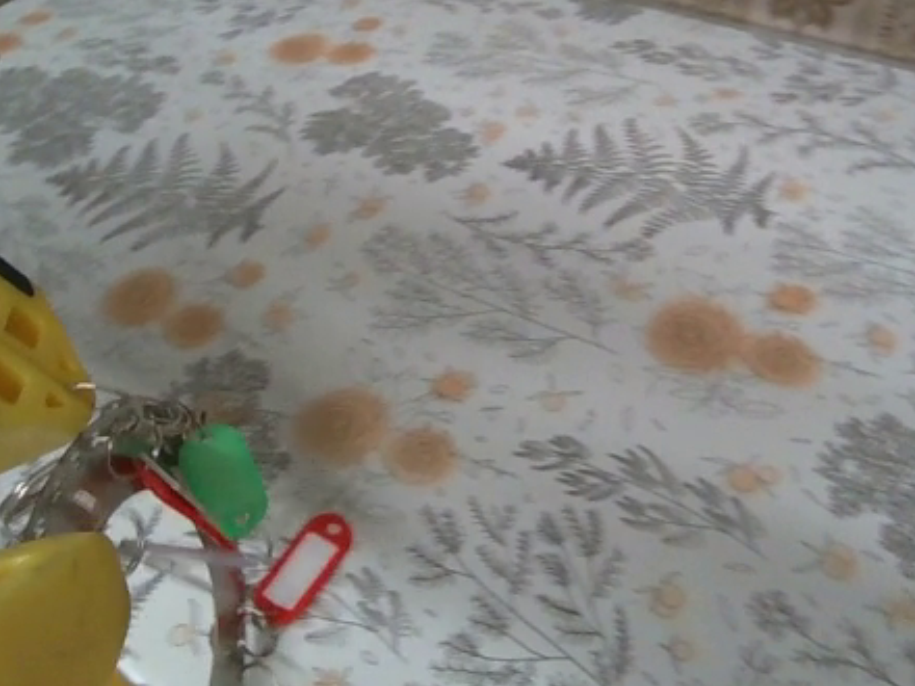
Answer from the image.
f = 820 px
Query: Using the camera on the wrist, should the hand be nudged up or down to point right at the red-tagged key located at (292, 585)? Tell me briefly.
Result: Direction: down.
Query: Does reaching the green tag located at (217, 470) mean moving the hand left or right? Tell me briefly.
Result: Left, that's it.
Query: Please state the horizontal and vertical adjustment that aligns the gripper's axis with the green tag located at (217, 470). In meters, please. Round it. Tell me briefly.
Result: Go 0.10 metres left and 0.10 metres down.
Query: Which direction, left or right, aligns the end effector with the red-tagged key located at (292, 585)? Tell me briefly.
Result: The answer is left.
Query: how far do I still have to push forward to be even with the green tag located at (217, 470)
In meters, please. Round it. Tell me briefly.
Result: Approximately 0.14 metres.
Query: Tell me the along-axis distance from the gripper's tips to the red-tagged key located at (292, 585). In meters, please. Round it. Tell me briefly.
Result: Around 0.17 metres to go.
